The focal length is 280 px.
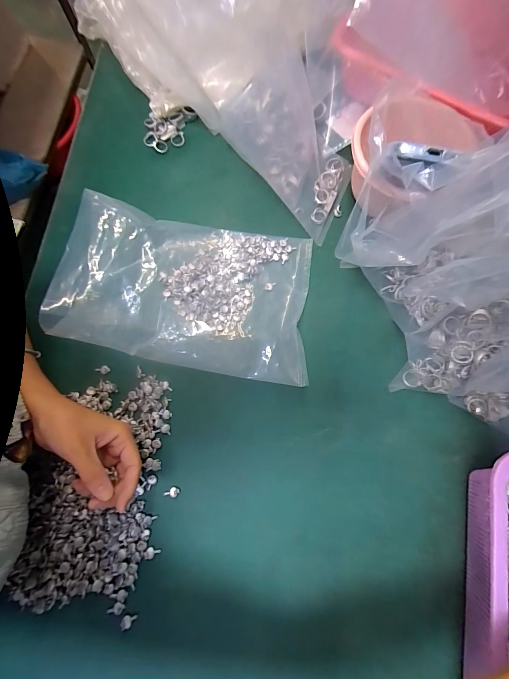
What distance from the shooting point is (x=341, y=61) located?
450mm

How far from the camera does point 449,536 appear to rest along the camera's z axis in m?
0.322

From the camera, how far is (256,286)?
0.398 m

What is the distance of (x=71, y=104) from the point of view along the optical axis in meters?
1.260

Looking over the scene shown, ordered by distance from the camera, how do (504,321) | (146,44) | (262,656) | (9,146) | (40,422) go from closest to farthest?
(40,422)
(262,656)
(504,321)
(146,44)
(9,146)

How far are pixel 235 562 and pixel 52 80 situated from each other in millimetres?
1909

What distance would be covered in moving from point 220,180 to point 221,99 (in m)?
0.137

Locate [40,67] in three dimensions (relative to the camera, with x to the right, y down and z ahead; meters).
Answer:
(-0.961, -1.218, 1.276)

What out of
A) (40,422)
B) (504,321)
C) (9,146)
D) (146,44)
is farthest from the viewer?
(9,146)

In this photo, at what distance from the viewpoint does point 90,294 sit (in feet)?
0.950

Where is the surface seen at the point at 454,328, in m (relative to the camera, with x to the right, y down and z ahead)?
(0.260, -0.014, 0.369)

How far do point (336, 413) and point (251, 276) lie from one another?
214mm

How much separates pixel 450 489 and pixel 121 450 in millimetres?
374

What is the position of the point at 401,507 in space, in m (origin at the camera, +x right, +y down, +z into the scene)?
(0.172, 0.197, 0.334)

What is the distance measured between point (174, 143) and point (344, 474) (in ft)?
1.773

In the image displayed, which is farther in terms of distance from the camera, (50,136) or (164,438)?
(50,136)

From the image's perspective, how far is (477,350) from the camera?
334 mm

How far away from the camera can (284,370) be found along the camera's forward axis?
1.124 ft

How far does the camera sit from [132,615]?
0.300 meters

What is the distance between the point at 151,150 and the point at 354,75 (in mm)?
328

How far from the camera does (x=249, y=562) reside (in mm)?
319

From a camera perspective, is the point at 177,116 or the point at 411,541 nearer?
the point at 411,541
